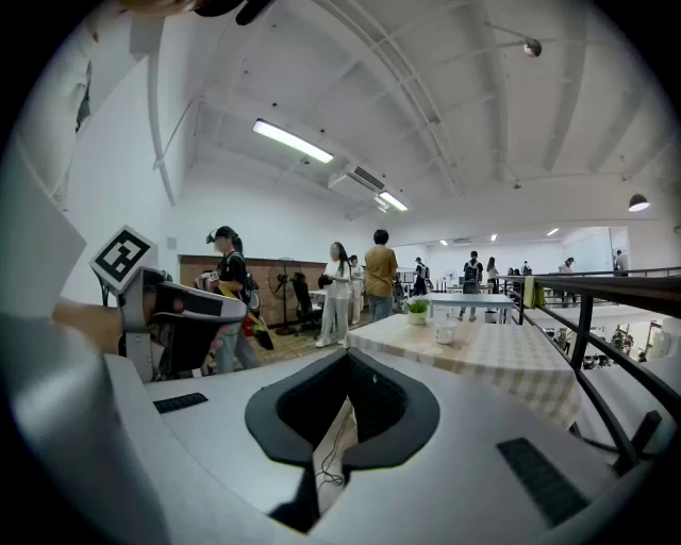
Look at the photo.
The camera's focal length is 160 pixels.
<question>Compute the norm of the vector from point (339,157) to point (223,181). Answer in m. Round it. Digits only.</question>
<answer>1.9</answer>
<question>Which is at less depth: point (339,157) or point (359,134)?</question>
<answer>point (359,134)</answer>
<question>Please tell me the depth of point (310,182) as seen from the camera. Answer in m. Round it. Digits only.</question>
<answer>2.8</answer>
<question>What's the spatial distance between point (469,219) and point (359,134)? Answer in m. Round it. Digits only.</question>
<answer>3.0</answer>
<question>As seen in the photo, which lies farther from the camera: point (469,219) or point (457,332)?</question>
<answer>point (469,219)</answer>
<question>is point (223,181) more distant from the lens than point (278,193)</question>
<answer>Nope</answer>
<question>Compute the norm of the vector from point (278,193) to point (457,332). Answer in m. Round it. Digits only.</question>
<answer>3.1</answer>
